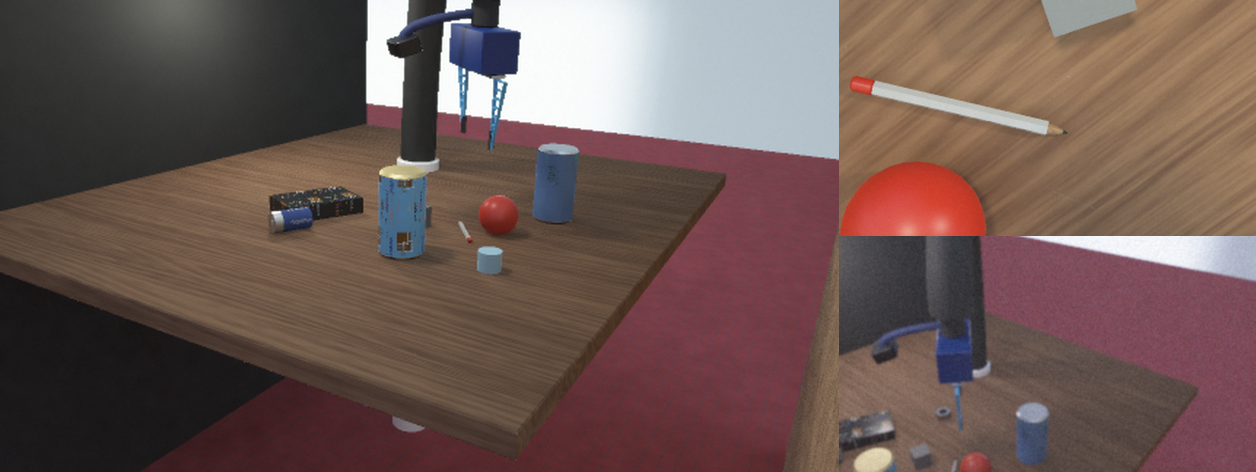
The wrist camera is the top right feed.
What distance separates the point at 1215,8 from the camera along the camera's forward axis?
265mm

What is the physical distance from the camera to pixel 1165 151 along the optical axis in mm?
288

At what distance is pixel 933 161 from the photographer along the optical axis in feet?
0.95

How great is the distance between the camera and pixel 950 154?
0.950ft
